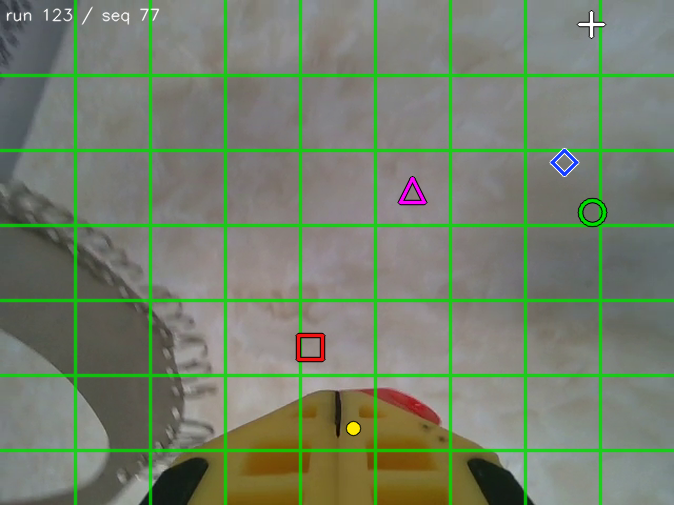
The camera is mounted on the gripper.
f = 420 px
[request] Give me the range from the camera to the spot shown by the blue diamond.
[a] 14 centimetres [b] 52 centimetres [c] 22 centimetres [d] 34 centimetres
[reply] c
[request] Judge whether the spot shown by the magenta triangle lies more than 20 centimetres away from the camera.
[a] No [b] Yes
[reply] b
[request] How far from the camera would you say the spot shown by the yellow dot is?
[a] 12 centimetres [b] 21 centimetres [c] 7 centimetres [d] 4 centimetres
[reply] c
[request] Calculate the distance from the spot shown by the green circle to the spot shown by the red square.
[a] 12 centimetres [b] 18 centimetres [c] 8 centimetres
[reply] b
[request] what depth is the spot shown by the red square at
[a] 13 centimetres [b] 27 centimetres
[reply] b
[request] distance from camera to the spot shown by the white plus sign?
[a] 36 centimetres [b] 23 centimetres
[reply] b
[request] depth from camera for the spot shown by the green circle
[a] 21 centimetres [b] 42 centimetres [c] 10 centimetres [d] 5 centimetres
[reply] a
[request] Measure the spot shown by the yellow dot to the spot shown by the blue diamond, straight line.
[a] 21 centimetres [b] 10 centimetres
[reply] a
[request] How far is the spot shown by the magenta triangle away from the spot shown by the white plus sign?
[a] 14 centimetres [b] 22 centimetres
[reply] a
